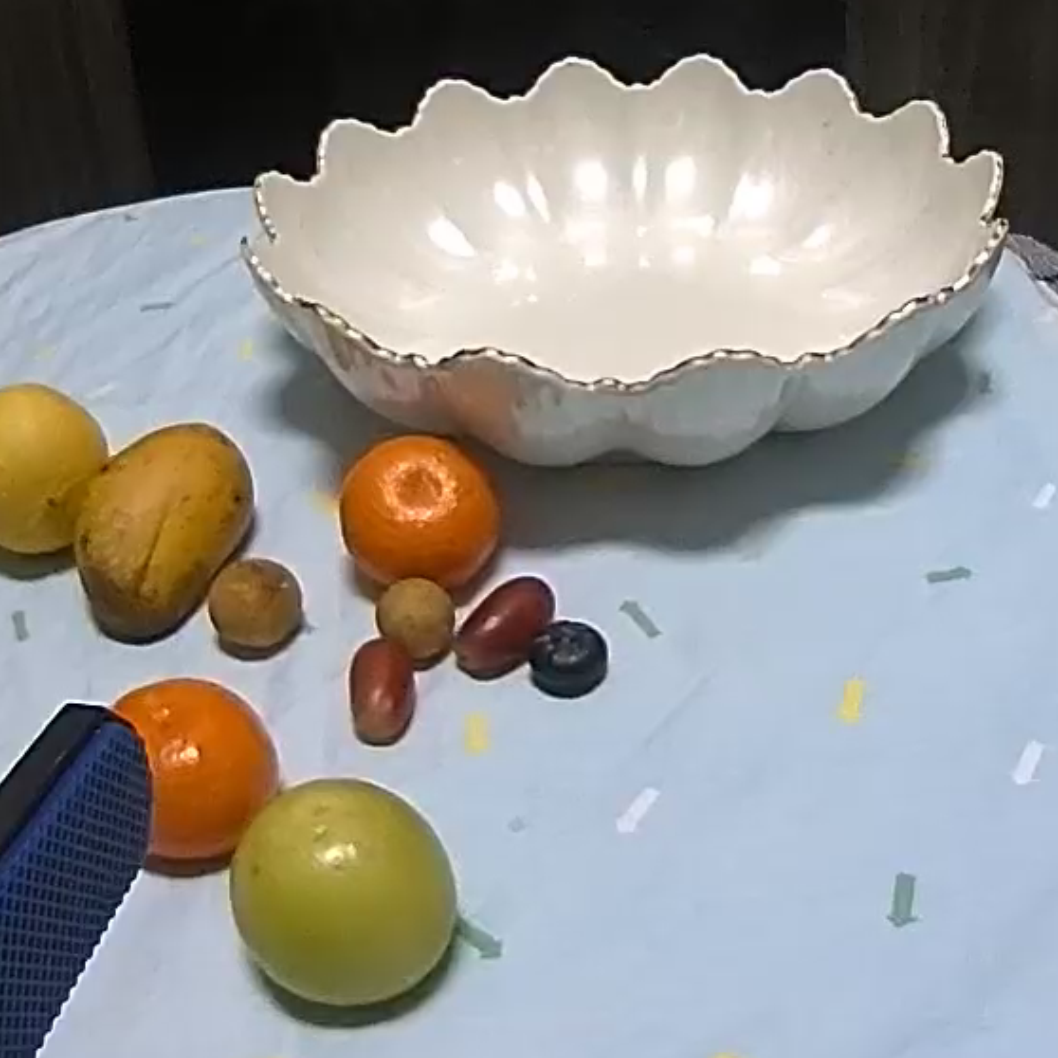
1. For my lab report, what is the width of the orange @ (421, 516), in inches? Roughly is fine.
2 inches
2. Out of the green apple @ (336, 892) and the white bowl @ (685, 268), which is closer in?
the green apple
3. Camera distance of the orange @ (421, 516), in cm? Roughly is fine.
32 centimetres
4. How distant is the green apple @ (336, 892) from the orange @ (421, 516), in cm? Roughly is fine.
13 centimetres
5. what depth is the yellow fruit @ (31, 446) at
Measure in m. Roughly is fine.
0.33 metres
